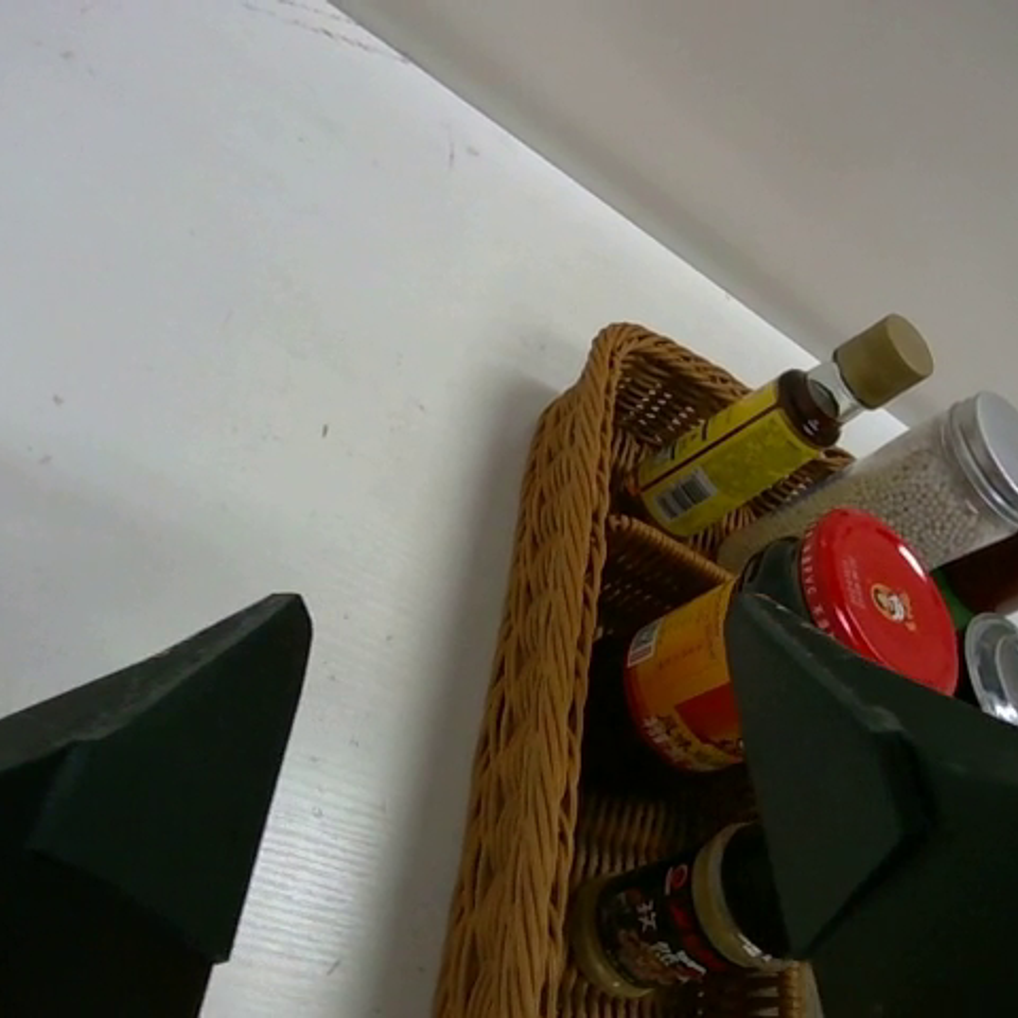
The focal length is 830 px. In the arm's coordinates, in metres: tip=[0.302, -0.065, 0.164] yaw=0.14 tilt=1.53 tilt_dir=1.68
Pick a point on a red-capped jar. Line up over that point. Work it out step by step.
Red-capped jar: pixel (849, 577)
Going straight down, the gripper lands at: (235, 819)
Gap right in the picture ≈ 0.120 m
Gap up in the picture ≈ 0.054 m
Picture right, in the arm's axes = (cos(yaw), sin(yaw)) = (cos(0.14), sin(0.14)) = (0.990, 0.140)
Picture up, in the arm's axes = (-sin(yaw), cos(yaw)) = (-0.140, 0.990)
Move = gap right · picture right + gap up · picture up = 0.120 · (0.990, 0.140) + 0.054 · (-0.140, 0.990) = (0.111, 0.070) m
New position = tip + move = (0.302, -0.065) + (0.111, 0.070) = (0.413, 0.005) m
Length of the move = √(0.111² + 0.070²) = 0.131 m
Lined up before moving (within 0.02 m)? 0.131 ≥ 0.02, so no
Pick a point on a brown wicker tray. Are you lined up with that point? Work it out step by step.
Brown wicker tray: pixel (590, 573)
Going straight down, the gripper lands at: (235, 819)
Gap right in the picture ≈ 0.091 m
Gap up in the picture ≈ 0.088 m
Picture right, in the arm's axes = (cos(yaw), sin(yaw)) = (cos(0.14), sin(0.14)) = (0.990, 0.140)
Picture up, in the arm's axes = (-sin(yaw), cos(yaw)) = (-0.140, 0.990)
Move = gap right · picture right + gap up · picture up = 0.091 · (0.990, 0.140) + 0.088 · (-0.140, 0.990) = (0.078, 0.100) m
New position = tip + move = (0.302, -0.065) + (0.078, 0.100) = (0.380, 0.035) m
Length of the move = √(0.078² + 0.100²) = 0.127 m
Lined up (within 0.02 m)? 0.127 ≥ 0.02, so no
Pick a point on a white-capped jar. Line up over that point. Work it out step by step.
White-capped jar: pixel (968, 478)
Going straight down, the gripper lands at: (235, 819)
Gap right in the picture ≈ 0.212 m
Gap up in the picture ≈ 0.131 m
Picture right, in the arm's axes = (cos(yaw), sin(yaw)) = (cos(0.14), sin(0.14)) = (0.990, 0.140)
Picture up, in the arm's axes = (-sin(yaw), cos(yaw)) = (-0.140, 0.990)
Move = gap right · picture right + gap up · picture up = 0.212 · (0.990, 0.140) + 0.131 · (-0.140, 0.990) = (0.192, 0.159) m
New position = tip + move = (0.302, -0.065) + (0.192, 0.159) = (0.494, 0.094) m
Length of the move = √(0.192² + 0.159²) = 0.249 m
Lined up before moving (within 0.02 m)? 0.249 ≥ 0.02, so no
